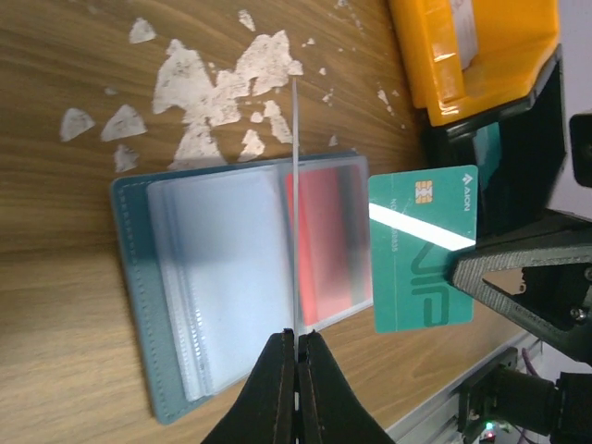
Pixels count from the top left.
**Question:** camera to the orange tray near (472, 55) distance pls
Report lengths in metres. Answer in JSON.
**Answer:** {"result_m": 0.340}

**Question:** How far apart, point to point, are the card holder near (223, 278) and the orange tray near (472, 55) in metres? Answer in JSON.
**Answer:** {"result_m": 0.326}

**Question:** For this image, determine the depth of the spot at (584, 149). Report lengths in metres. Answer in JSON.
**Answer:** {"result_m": 0.193}

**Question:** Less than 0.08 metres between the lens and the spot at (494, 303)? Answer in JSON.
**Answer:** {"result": false}

